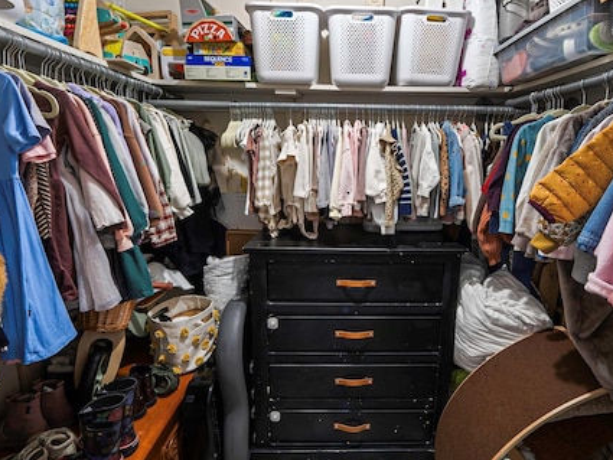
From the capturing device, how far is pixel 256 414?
5.81 ft

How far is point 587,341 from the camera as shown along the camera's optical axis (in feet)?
3.30

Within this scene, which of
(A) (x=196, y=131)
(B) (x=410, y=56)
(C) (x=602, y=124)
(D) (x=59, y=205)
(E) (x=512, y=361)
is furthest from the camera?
(A) (x=196, y=131)

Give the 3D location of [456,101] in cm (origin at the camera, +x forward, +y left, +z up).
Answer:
(187, -85, 73)

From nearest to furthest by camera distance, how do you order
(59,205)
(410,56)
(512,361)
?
(59,205) → (512,361) → (410,56)

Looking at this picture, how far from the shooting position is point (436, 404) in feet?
5.49

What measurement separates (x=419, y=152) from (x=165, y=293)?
145 cm

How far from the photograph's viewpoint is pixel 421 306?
1585mm

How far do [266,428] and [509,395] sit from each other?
1.12 m

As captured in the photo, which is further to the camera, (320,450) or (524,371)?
(320,450)

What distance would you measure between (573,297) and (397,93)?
4.11 feet

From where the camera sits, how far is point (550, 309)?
1.46 meters

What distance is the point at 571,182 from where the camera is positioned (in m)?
0.75

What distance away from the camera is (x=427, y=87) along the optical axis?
5.17ft

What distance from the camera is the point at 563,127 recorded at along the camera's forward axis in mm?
941

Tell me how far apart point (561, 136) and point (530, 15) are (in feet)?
2.29

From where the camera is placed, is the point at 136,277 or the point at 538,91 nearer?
the point at 136,277

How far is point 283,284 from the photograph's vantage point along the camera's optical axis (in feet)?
5.37

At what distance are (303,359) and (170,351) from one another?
1.85 feet

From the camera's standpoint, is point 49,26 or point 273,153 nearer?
point 49,26

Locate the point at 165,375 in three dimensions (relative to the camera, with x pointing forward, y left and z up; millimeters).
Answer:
(1611, 561, -587)

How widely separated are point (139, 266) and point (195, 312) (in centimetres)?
70

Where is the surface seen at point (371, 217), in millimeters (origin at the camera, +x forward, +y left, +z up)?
(1618, -308, 65)
